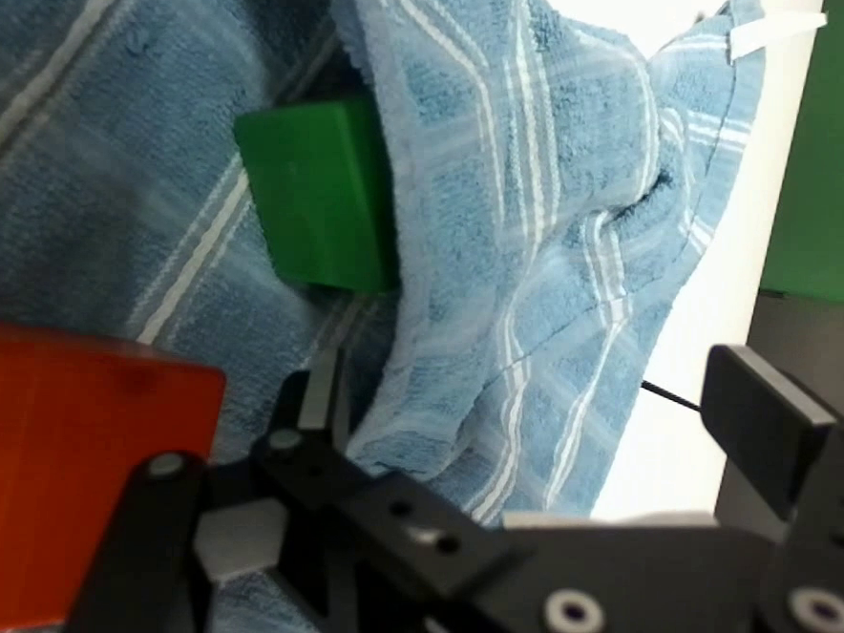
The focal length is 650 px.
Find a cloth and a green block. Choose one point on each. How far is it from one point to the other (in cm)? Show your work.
Cloth: at (21, 185), depth: about 15.1 cm
Green block: at (313, 154), depth: about 16.8 cm
Gap in the image plane: about 6.6 cm
Depth gap = 16.8 - 15.1 = 1.7 cm
Straight-line distance = sqrt(gap in the image plane^2 + depth gap^2) = sqrt(6.6^2 + 1.7^2) = 6.8 cm
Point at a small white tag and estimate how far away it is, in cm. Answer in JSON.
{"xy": [780, 25], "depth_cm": 33.1}
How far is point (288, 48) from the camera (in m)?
0.196
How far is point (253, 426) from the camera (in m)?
0.207
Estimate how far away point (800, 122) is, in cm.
93.2
